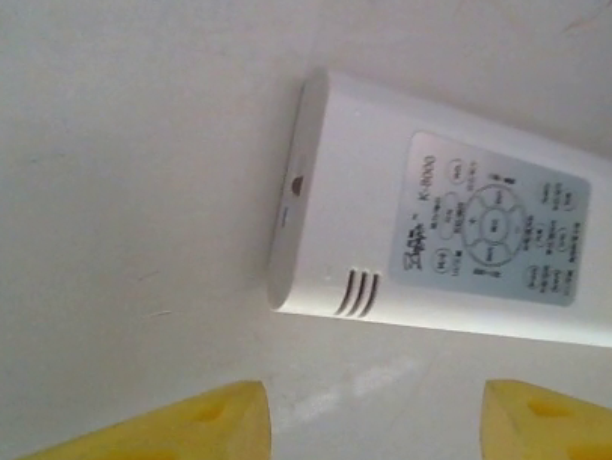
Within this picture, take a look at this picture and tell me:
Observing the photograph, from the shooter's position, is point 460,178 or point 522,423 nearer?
point 522,423

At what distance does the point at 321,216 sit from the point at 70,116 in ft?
0.179

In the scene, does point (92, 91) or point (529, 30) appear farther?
point (529, 30)

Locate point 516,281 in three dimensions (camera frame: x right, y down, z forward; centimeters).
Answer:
(5.3, 1.3, 14.7)

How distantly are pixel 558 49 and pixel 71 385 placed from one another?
157mm

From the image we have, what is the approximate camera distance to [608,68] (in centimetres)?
17.8

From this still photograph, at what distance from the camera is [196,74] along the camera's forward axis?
0.431 feet

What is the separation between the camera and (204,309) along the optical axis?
136mm

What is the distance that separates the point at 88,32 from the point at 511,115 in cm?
11.2

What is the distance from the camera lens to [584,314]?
15.8 centimetres

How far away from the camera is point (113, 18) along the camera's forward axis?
12.4 centimetres

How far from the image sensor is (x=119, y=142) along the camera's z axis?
12.7 centimetres

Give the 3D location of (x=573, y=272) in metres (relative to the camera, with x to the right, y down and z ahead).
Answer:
(0.072, 0.011, 0.154)

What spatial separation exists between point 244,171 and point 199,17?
0.116 ft

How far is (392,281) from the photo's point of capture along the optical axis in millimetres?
133

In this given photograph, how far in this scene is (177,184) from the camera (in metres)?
0.132

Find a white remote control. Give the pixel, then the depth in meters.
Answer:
[486,230], 0.142 meters
